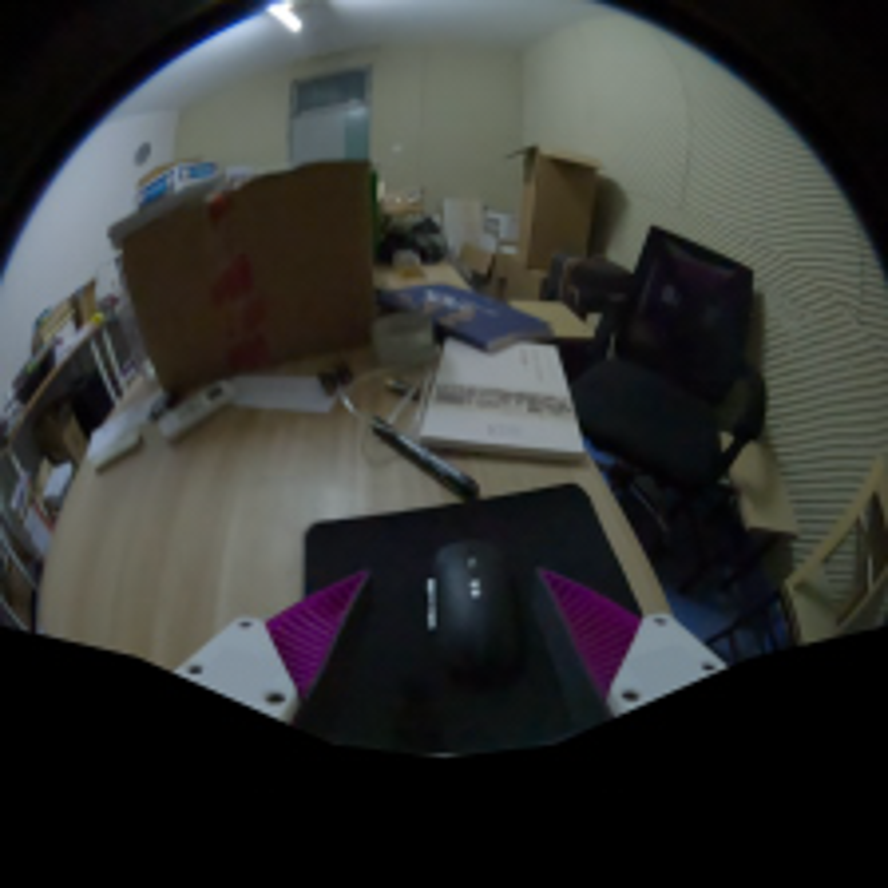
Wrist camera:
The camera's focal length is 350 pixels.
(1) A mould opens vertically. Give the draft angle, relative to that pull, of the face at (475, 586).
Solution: Around 86 deg
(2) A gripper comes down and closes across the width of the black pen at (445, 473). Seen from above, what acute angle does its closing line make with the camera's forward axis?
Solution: Around 41 deg
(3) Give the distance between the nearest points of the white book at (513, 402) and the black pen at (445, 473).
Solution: Around 0.010 m
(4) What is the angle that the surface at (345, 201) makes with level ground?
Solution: Around 88 deg
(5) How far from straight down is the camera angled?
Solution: Around 47 deg
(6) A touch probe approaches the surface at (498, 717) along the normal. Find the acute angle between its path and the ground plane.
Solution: Around 89 deg
